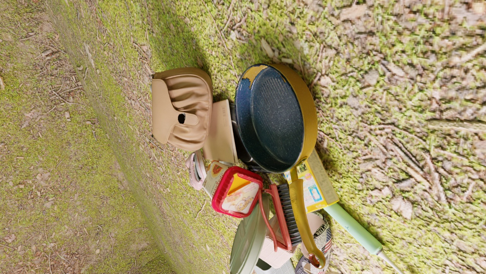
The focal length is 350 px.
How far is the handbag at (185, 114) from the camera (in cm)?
83.9
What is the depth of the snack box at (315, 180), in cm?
65.1
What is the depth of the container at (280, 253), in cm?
83.8
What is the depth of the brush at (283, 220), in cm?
76.3
